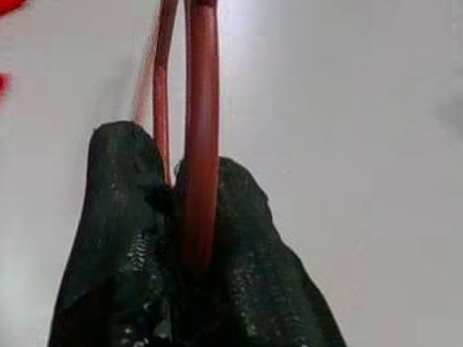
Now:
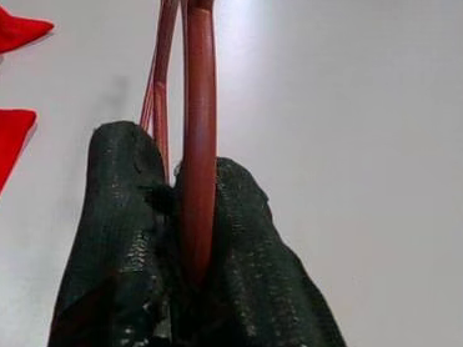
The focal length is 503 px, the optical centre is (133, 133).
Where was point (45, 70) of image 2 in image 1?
[20, 38]
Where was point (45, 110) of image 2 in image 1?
[20, 75]
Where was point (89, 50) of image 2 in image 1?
[63, 19]
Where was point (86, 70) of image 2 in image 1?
[59, 37]
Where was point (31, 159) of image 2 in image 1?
[1, 116]
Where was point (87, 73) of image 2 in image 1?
[60, 39]
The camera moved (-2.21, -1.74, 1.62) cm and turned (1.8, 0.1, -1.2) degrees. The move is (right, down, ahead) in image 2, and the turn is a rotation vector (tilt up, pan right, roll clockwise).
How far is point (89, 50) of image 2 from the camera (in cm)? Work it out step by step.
Match in image 1: (63, 19)
Lens distortion: small
Without the rotation = (63, 19) rotated by (-1.8, -0.1, 1.2) degrees = (65, 34)
Disparity in x = 65 - 89 = -24 px
Pixels from centre = 65 - 133 = -68 px
Depth = (focal length * move right - pixels from centre * move ahead) / disparity = (503 * (-2.21) - (-68) * 1.62) / (-24) = (-1111.63 - (-110.16)) / (-24) = -1001.47 / (-24) = 41.7 cm
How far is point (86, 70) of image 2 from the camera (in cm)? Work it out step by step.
Match in image 1: (59, 37)
Lens distortion: small
Without the rotation = (59, 37) rotated by (-1.8, -0.1, 1.2) degrees = (60, 52)
Disparity in x = 60 - 86 = -26 px
Pixels from centre = 60 - 133 = -73 px
Depth = (focal length * move right - pixels from centre * move ahead) / disparity = (503 * (-2.21) - (-73) * 1.62) / (-26) = (-1111.63 - (-118.26)) / (-26) = -993.37 / (-26) = 38.2 cm
